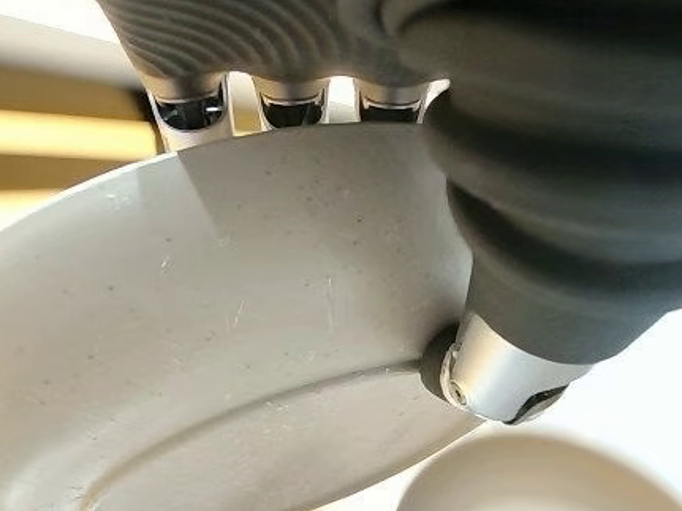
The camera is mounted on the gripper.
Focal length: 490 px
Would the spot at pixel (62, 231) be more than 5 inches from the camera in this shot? nope
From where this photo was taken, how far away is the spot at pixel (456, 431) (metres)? 0.206 metres
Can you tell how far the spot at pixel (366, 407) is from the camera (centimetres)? 14.0 centimetres
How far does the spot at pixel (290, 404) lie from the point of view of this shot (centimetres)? 11.5 centimetres
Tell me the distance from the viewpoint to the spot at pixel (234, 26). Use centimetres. 8.3 centimetres
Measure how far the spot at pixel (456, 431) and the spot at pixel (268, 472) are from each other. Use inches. 3.4 inches
